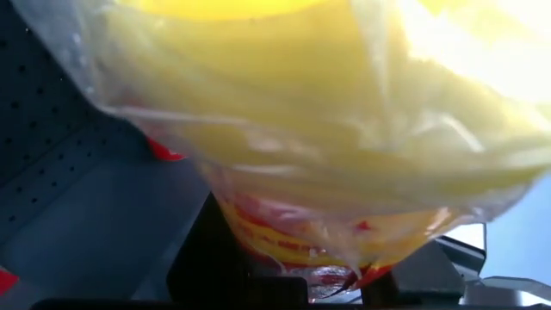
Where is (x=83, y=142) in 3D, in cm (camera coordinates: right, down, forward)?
(-22.4, -2.1, 33.6)

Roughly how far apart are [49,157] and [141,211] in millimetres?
111

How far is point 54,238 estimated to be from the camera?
0.969ft

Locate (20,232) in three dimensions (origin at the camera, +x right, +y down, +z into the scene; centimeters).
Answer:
(-26.3, 7.4, 29.8)

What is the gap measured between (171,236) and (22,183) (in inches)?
6.19

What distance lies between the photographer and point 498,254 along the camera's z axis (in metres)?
0.351

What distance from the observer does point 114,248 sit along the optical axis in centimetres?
29.2

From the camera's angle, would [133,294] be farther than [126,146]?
No

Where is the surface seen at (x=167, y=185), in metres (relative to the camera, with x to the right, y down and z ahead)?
(-0.128, 0.030, 0.345)

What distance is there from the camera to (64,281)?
0.887 ft

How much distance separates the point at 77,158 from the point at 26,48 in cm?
12.6

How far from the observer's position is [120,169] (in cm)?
35.7

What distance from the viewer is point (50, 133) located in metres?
0.299

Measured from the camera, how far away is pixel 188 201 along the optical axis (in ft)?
1.094

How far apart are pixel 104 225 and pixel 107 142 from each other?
11.4 cm

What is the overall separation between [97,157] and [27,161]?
0.075 metres

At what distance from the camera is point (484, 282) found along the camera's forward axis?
1.106 feet

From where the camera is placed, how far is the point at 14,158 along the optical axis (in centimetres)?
27.7

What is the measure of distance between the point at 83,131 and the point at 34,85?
0.071 meters
